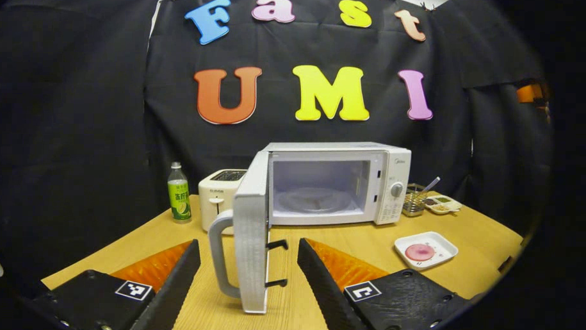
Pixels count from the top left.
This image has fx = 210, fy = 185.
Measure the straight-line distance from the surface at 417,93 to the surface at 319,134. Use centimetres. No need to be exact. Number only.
59
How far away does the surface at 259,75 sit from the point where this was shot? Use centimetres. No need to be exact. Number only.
82
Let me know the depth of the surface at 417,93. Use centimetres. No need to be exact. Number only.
85
